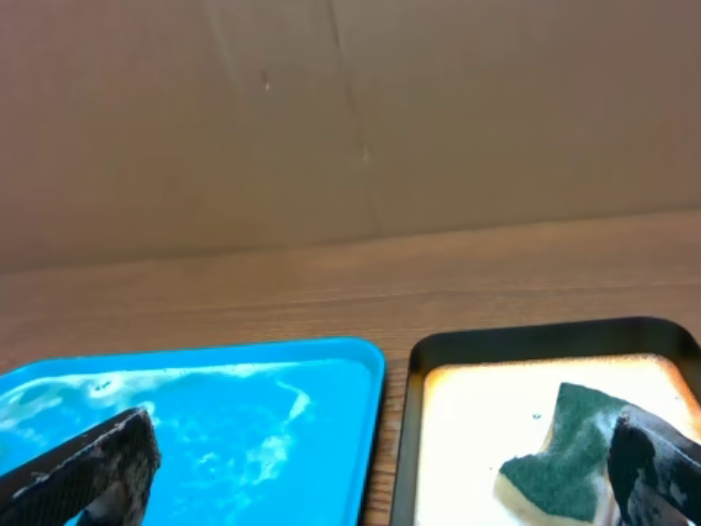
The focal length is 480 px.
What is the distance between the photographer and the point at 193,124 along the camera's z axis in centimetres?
64.8

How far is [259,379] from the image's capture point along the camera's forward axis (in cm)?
42.3

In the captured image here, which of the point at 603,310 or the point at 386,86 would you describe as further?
the point at 386,86

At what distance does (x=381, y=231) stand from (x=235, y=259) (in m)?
0.221

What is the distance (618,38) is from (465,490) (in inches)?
18.51

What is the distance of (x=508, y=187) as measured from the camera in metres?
0.581

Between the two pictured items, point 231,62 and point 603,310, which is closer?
point 603,310

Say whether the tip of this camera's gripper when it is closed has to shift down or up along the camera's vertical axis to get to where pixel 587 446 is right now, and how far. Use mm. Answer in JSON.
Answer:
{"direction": "down", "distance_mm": 65}

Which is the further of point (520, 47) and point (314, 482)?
point (520, 47)

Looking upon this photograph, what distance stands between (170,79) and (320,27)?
21.6cm

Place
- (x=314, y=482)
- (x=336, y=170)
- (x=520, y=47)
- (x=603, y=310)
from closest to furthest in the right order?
(x=314, y=482) → (x=603, y=310) → (x=520, y=47) → (x=336, y=170)

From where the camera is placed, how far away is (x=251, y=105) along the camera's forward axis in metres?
0.612

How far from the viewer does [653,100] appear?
1.618ft

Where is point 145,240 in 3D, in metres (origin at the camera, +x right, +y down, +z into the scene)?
(-0.327, -0.036, 0.779)

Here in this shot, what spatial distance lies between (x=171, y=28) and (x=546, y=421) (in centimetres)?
59.3

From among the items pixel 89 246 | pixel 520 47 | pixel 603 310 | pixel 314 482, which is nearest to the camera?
pixel 314 482

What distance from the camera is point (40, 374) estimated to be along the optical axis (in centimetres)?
50.6

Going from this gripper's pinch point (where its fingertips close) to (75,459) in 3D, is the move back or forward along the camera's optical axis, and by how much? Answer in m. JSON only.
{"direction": "back", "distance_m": 0.018}

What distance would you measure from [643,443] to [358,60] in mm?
544

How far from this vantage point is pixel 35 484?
0.069m

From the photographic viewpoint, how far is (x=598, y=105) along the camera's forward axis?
1.672 ft

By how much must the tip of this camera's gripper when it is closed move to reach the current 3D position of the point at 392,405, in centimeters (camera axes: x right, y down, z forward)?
(2.6, 7.4, 26.4)

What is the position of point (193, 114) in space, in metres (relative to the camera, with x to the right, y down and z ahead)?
(-0.207, -0.197, 0.640)

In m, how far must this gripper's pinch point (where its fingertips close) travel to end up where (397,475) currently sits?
0.184

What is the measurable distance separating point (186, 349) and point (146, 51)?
39.1 cm

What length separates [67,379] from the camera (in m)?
0.492

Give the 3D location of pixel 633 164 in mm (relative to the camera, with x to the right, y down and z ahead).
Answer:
(331, -115, 530)
